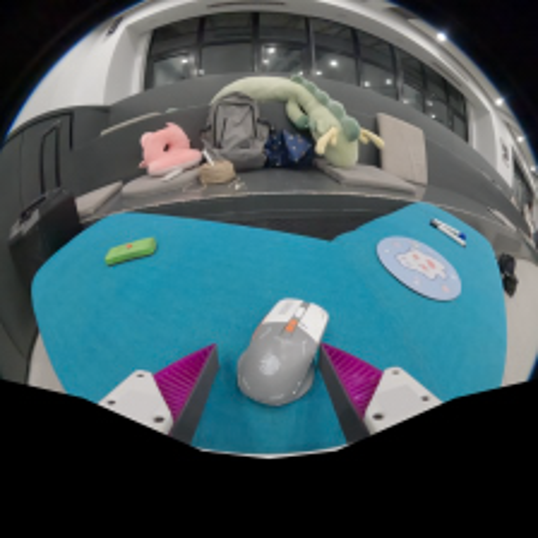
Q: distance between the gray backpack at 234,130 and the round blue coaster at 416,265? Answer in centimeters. 95.2
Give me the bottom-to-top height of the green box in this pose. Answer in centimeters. 2.3
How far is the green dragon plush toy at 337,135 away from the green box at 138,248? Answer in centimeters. 91.2
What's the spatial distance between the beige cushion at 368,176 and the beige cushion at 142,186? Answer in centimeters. 101.9
